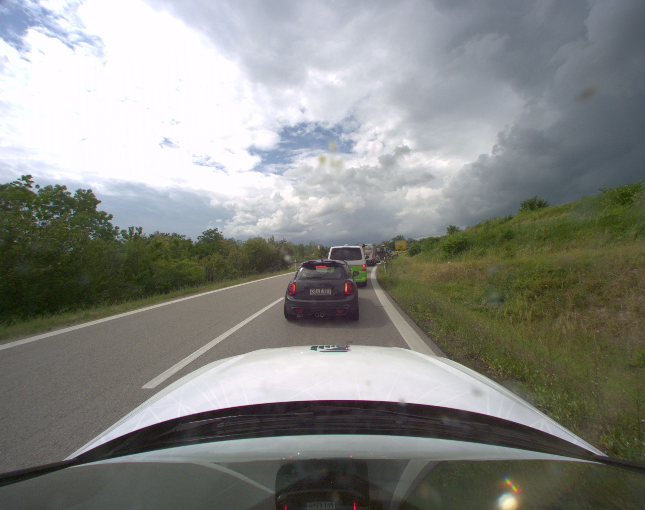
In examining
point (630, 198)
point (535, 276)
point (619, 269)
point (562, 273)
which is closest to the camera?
point (619, 269)

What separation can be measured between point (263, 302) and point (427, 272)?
1116 centimetres

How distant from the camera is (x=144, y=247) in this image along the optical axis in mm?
16541

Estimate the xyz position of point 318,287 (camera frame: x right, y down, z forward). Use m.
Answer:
(-0.19, 0.76, 5.47)

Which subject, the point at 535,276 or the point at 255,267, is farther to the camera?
the point at 255,267

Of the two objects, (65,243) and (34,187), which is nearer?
(65,243)

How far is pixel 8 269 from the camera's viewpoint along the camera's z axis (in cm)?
844

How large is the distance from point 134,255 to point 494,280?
18.6 m

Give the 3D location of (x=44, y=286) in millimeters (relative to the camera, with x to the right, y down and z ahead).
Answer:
(-10691, 1208, 9122)

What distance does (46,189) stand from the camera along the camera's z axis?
15.7m

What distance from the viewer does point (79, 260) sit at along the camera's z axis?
33.3ft

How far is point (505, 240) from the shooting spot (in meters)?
18.8

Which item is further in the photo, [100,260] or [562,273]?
[100,260]

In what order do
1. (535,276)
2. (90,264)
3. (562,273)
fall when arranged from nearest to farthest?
(562,273) < (535,276) < (90,264)

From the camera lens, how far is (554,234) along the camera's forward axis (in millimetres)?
14934

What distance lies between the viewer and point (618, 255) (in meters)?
6.83

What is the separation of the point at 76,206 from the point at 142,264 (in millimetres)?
7043

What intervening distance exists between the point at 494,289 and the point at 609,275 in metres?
2.54

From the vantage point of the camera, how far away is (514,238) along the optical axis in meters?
18.2

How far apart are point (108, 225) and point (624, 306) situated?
2627 cm

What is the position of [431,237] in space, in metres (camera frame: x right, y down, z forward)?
(26.32, -4.07, 60.93)

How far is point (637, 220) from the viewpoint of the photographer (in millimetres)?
11154

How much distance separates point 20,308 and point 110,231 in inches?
433
